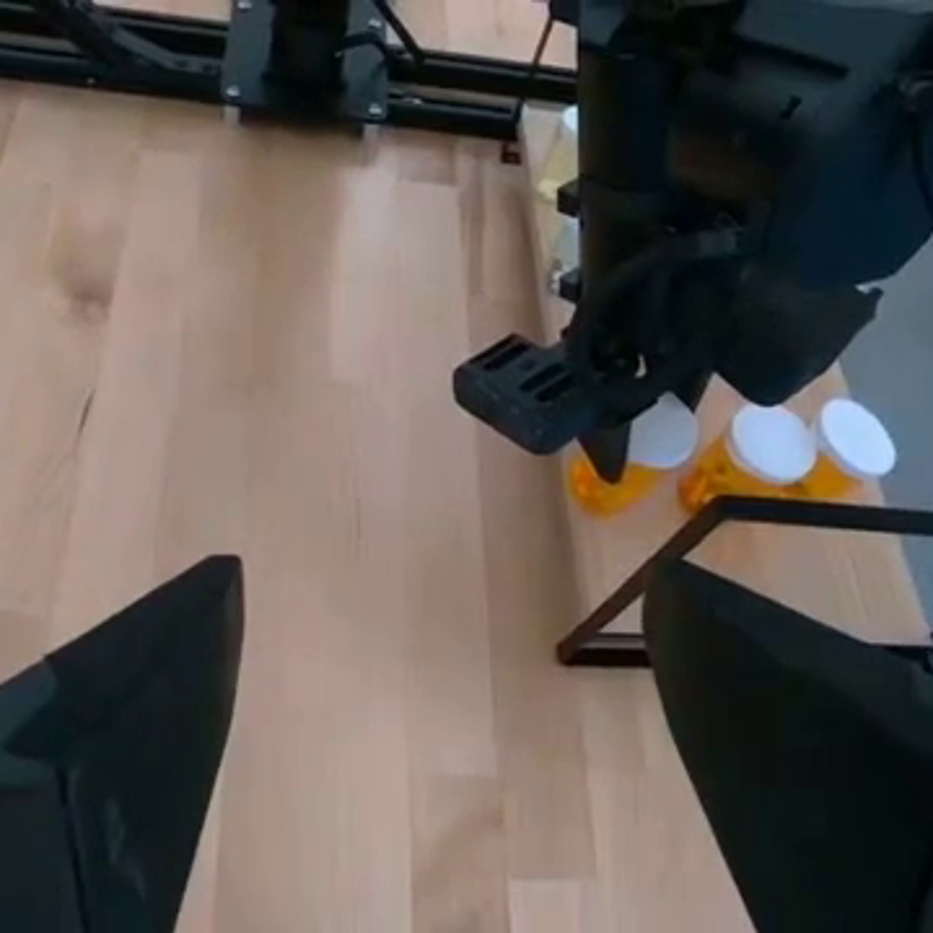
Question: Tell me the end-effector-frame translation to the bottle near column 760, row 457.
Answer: Go 19 centimetres to the right, 9 centimetres down and 30 centimetres forward.

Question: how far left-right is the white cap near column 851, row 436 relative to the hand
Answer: 24 centimetres to the right, approximately.

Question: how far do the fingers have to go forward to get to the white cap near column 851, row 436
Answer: Around 31 centimetres to go.

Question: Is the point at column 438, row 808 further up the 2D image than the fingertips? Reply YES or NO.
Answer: NO.

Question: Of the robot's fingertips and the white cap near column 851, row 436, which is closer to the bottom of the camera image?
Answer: The robot's fingertips are nearer the bottom of the camera image than the white cap near column 851, row 436.

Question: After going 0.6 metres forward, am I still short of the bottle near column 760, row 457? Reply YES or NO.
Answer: NO

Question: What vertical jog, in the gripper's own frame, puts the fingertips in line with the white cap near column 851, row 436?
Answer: Move the gripper 8 centimetres down.

